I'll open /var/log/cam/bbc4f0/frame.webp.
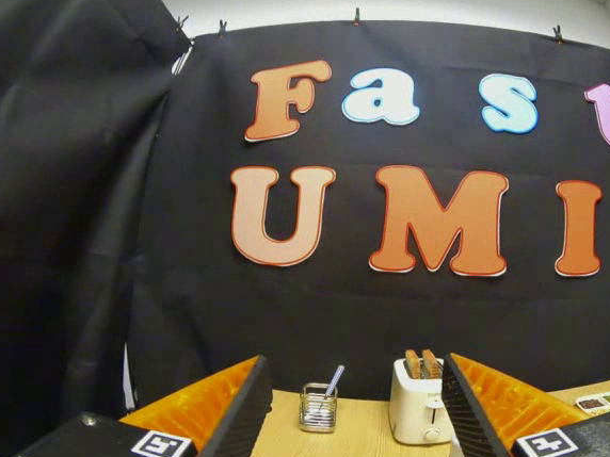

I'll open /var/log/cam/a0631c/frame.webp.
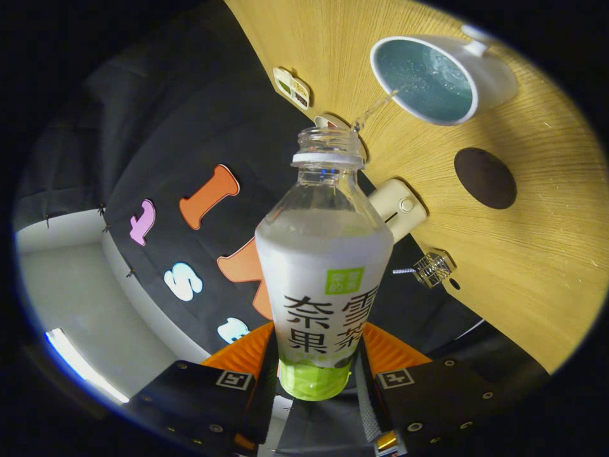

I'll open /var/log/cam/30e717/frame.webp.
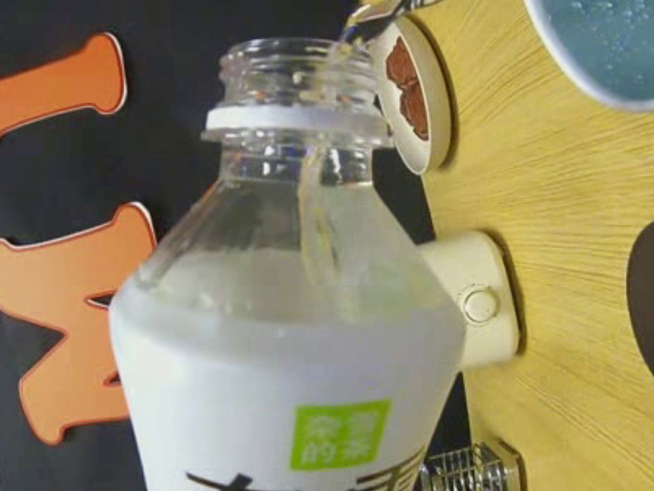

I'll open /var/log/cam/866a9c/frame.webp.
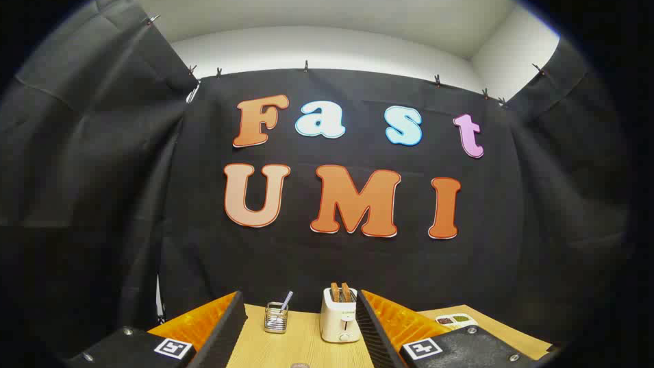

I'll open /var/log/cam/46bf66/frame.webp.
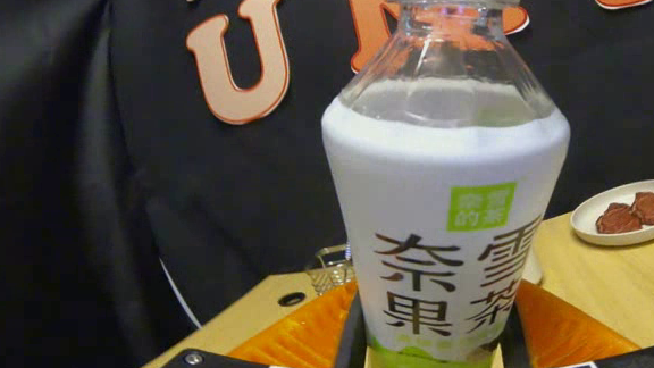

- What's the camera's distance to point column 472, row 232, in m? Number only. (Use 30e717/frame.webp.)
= 0.447
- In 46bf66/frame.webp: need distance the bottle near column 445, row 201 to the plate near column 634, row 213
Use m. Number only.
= 0.511
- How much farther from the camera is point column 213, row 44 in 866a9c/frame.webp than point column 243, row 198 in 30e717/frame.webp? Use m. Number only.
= 1.309
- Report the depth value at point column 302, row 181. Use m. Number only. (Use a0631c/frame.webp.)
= 0.086
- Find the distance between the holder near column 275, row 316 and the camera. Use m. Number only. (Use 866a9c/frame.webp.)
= 0.562
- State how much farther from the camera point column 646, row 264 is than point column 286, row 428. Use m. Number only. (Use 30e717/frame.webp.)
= 0.172
